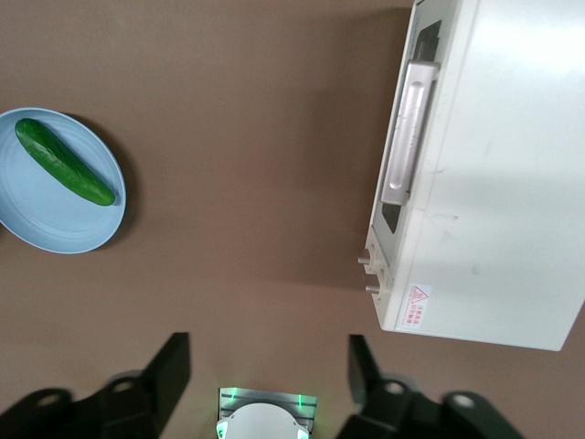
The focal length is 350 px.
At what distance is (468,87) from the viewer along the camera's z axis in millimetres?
295

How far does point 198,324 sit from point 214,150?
0.32 m

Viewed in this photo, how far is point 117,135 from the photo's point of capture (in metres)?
0.52

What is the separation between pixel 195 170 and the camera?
0.54m

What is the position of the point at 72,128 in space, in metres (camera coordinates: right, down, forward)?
(-0.328, -0.134, 0.511)

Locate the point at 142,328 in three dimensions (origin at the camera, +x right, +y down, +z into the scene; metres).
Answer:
(-0.287, 0.202, 0.649)

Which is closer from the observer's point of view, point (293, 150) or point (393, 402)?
point (393, 402)

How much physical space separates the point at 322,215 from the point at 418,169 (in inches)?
9.63

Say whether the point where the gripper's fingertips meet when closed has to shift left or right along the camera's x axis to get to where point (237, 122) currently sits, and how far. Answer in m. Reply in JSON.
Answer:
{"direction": "left", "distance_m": 0.077}

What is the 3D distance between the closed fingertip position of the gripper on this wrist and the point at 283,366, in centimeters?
56.5

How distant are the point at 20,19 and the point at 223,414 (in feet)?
2.45

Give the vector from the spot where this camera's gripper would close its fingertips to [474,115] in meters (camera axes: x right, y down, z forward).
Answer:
(0.164, -0.144, 0.148)

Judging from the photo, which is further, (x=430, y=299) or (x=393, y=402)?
(x=430, y=299)

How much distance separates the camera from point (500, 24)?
0.910 feet

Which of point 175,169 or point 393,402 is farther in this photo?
point 175,169

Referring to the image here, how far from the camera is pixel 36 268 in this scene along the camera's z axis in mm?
609

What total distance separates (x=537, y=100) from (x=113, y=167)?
21.02 inches

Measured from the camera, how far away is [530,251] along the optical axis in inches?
13.59

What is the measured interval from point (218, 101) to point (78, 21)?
0.21 m

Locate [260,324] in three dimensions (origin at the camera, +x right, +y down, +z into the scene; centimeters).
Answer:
(-6.6, 18.9, 63.8)

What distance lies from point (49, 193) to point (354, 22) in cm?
52.3

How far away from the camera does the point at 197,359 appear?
672 millimetres

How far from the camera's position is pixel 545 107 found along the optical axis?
0.30 metres

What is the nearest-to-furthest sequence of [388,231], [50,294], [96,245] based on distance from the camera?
[388,231]
[96,245]
[50,294]

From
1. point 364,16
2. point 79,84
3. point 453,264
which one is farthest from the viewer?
point 79,84

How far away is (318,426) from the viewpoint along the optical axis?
72.7cm

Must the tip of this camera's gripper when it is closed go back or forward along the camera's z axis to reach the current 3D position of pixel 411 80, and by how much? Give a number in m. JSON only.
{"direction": "forward", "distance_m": 0.157}
